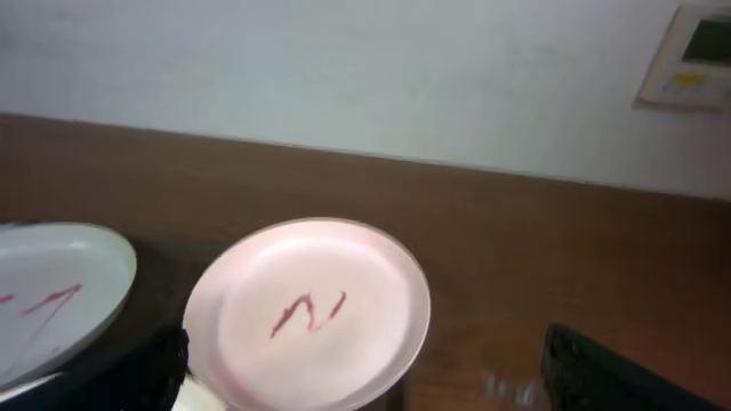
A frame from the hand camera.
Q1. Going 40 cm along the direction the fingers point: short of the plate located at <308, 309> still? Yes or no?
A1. No

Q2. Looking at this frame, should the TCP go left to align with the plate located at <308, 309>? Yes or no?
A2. Yes

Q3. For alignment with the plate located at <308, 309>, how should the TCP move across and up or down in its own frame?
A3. 4.5 cm left, then 13.6 cm down

